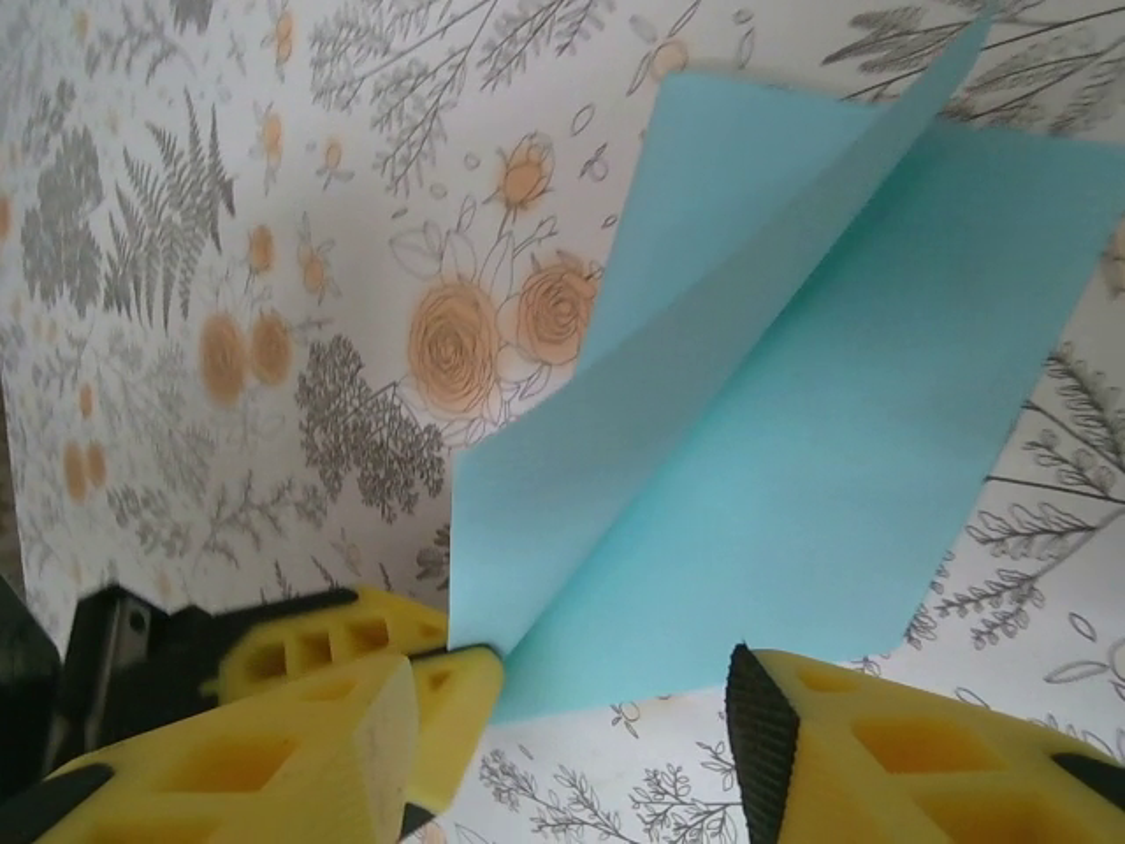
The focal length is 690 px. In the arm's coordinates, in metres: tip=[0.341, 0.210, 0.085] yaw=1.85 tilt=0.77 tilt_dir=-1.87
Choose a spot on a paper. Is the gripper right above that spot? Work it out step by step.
Paper: at (776, 458)
Going straight down, the gripper lands at: (783, 569)
Offset right in the picture ≈ -0.001 m
Offset up in the picture ≈ 0.024 m
Picture right, in the arm's axes = (cos(yaw), sin(yaw)) = (cos(1.85), sin(1.85)) = (-0.276, 0.961)
Picture up, in the arm's axes = (-sin(yaw), cos(yaw)) = (-0.961, -0.276)
Move = offset right · picture right + offset up · picture up = -0.001 · (-0.276, 0.961) + 0.024 · (-0.961, -0.276) = (-0.023, -0.008) m
Target = tip + move = (0.341, 0.210) + (-0.023, -0.008) = (0.318, 0.202) m
Distance to move = √((-0.023)² + (-0.008)²) = 0.024 m
Lined up (within 0.02 m)? 0.024 ≥ 0.02, so no
